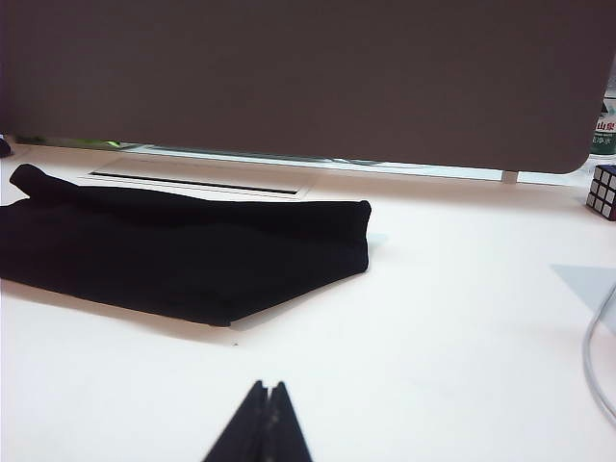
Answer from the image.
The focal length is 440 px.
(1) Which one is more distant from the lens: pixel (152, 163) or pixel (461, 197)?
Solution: Pixel (152, 163) is more distant.
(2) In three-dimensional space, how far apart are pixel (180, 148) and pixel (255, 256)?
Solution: Straight line: 517 millimetres.
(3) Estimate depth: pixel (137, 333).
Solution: Roughly 372 millimetres.
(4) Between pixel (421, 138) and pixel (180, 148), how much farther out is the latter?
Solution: Just about 179 millimetres.
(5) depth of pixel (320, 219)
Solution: Around 484 millimetres.
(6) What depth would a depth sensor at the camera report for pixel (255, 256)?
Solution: 436 millimetres.
